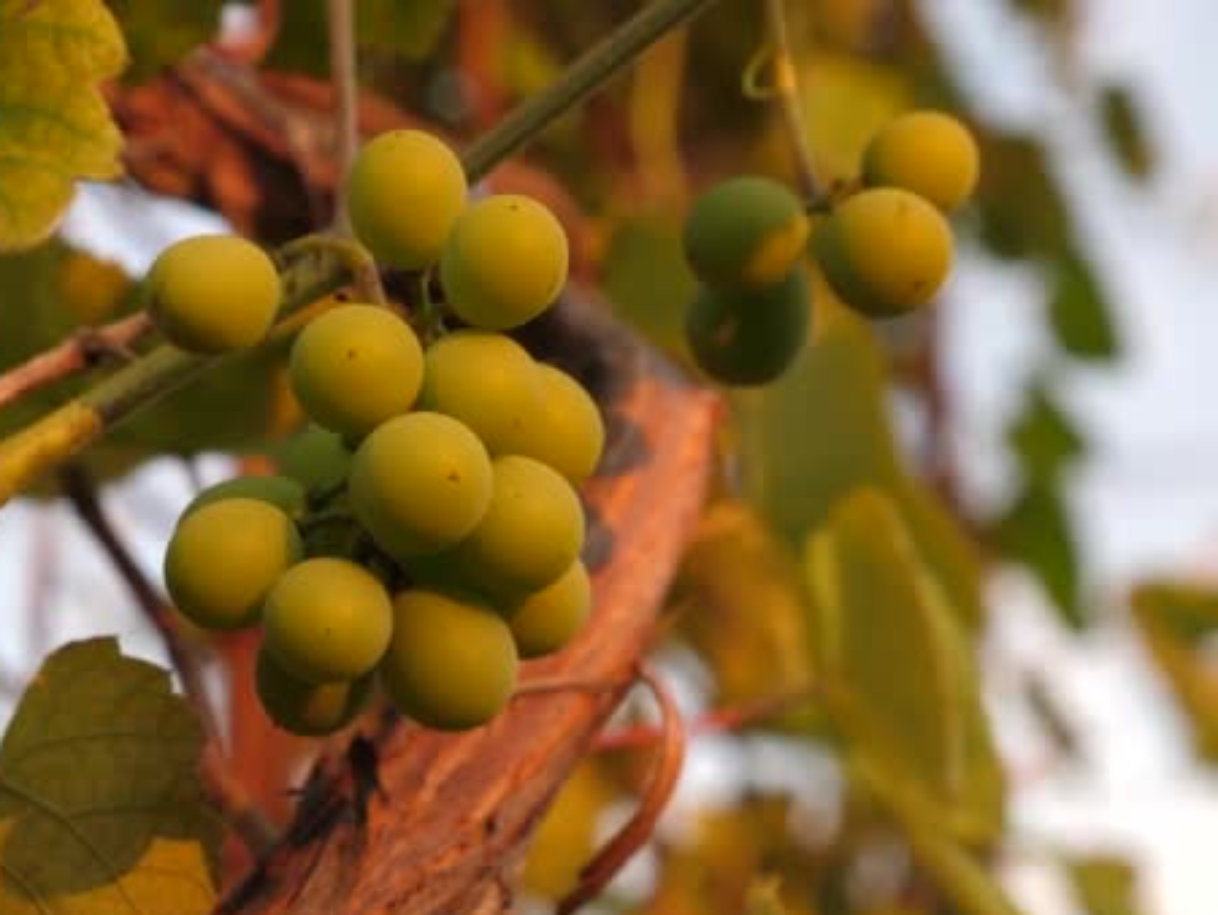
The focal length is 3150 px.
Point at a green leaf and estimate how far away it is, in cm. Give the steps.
Position in the image: (899, 667)
Edges: (837, 507), (975, 843)
Size in pixels = √((975 - 837)² + (843 - 507)²) = 363 px
Actual size ≈ 6.5 cm
Distance from the camera = focal length × actual size / size in pixels = 3150 × 6.5 / 363 = 56.4 cm
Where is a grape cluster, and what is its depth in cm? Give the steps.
Position in the image: (401, 461)
Edges: (342, 726), (434, 142)
Size in pixels = √((434 - 342)² + (726 - 142)²) = 591 px
Actual size ≈ 6.3 cm
Distance from the camera = focal length × actual size / size in pixels = 3150 × 6.3 / 591 = 33.6 cm
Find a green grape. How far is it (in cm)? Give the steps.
Position in the image: (420, 483)
Edges: (369, 531), (472, 434)
Size in pixels = √((472 - 369)² + (531 - 434)²) = 141 px
Actual size ≈ 1.5 cm
Distance from the camera = focal length × actual size / size in pixels = 3150 × 1.5 / 141 = 33.5 cm
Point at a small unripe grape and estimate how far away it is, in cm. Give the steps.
Position in the image: (447, 661)
Edges: (410, 588), (483, 721)
Size in pixels = √((483 - 410)² + (721 - 588)²) = 152 px
Actual size ≈ 1.6 cm
Distance from the camera = focal length × actual size / size in pixels = 3150 × 1.6 / 152 = 33.2 cm
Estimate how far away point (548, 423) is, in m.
0.345
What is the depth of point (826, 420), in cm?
65.3
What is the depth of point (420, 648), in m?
0.337
